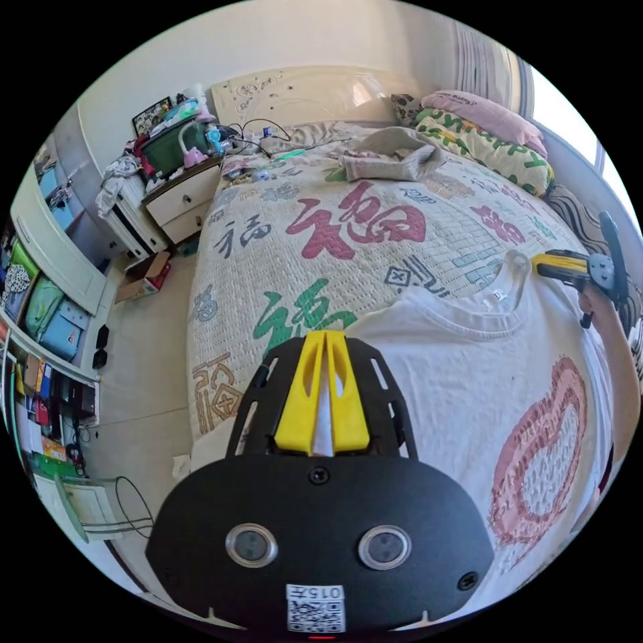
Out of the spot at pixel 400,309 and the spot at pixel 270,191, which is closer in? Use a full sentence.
In the comparison between the spot at pixel 400,309 and the spot at pixel 270,191, the closer to the camera is the spot at pixel 400,309.

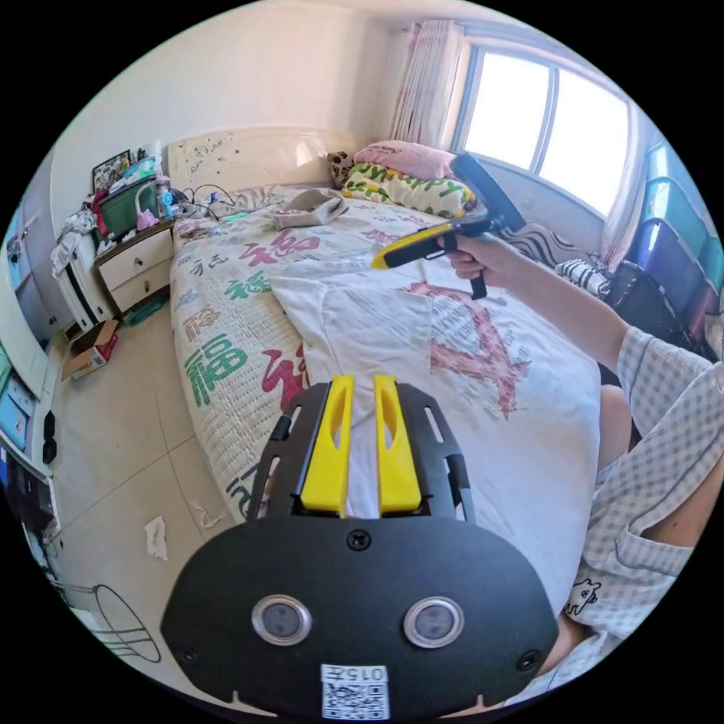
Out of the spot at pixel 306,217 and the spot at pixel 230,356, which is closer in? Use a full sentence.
In the comparison between the spot at pixel 306,217 and the spot at pixel 230,356, the closer to the camera is the spot at pixel 230,356.

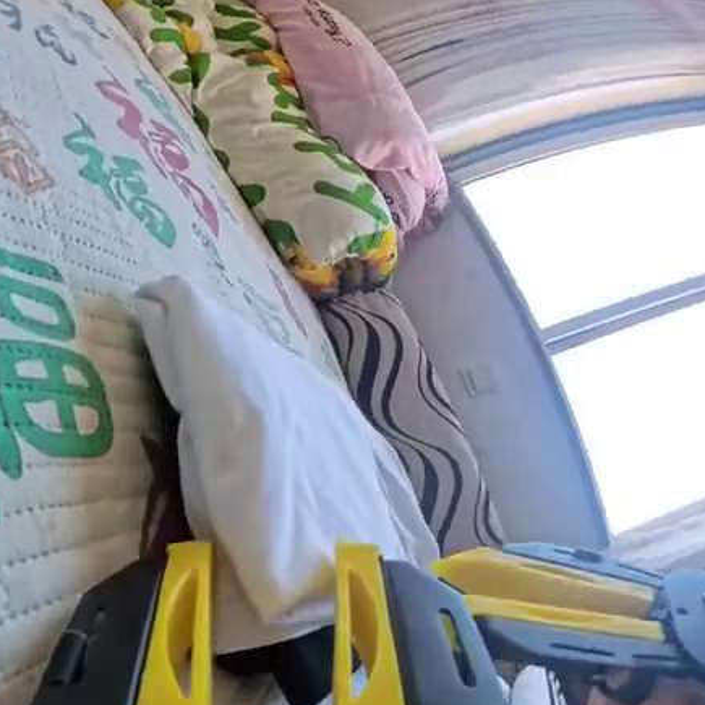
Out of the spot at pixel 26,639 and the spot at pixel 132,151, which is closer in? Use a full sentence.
In the comparison between the spot at pixel 26,639 and the spot at pixel 132,151, the closer to the camera is the spot at pixel 26,639.

